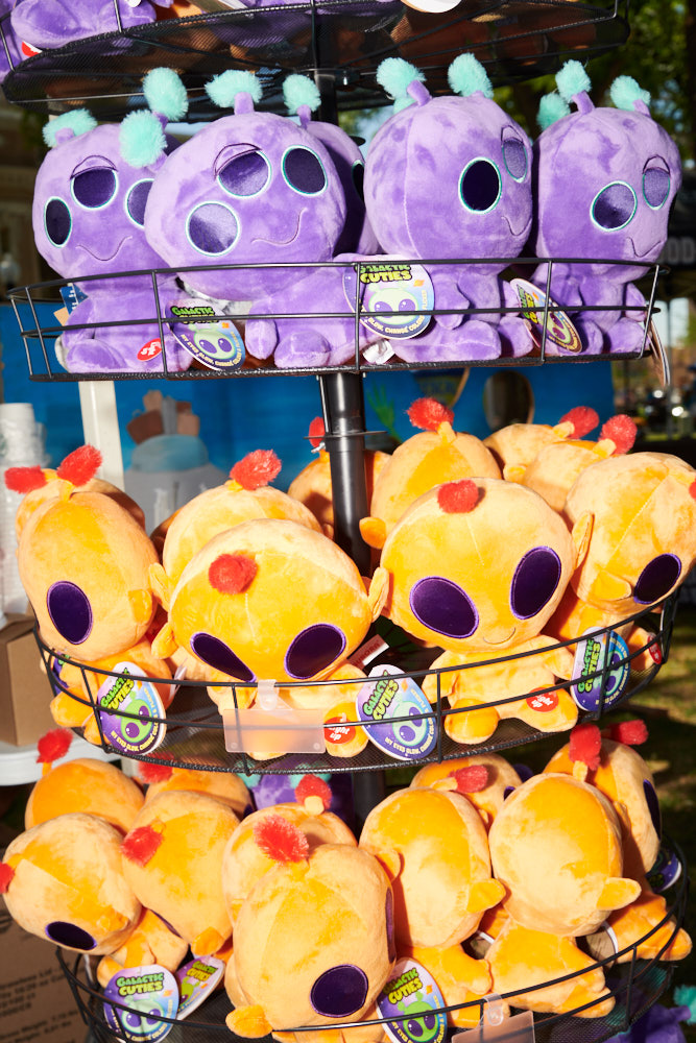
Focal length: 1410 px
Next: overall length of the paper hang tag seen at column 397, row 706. 7.7cm
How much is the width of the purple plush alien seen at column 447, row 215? 12.7cm
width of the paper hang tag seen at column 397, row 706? 5.3cm
